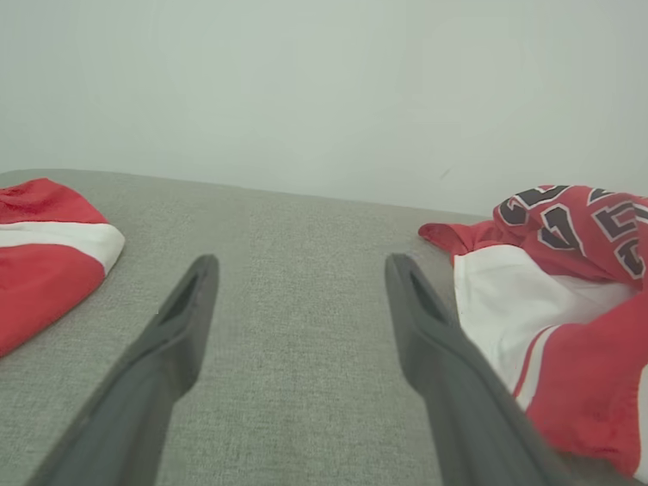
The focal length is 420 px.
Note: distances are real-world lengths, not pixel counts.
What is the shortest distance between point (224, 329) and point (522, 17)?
58.0 centimetres

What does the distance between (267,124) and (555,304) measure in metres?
0.463

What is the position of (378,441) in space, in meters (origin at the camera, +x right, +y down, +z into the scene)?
(0.028, 0.102, 0.211)

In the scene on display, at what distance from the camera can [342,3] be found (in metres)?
0.548

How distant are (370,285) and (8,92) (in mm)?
599

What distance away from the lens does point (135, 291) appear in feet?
0.897

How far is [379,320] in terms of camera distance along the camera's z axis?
286 millimetres

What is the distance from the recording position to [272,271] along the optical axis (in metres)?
0.314

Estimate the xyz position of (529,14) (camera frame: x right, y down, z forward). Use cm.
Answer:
(27.5, -30.6, 57.0)

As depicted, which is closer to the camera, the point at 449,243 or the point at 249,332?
the point at 249,332

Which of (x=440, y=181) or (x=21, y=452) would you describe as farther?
(x=440, y=181)

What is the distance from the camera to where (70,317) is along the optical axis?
245mm

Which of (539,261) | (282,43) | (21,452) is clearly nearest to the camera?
(21,452)

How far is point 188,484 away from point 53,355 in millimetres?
110

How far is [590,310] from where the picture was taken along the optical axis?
26.1 centimetres

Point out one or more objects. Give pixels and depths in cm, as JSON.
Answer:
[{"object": "garment", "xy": [614, 316], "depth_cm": 22.0}]

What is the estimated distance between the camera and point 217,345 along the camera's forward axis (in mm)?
244

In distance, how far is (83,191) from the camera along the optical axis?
40.7 cm
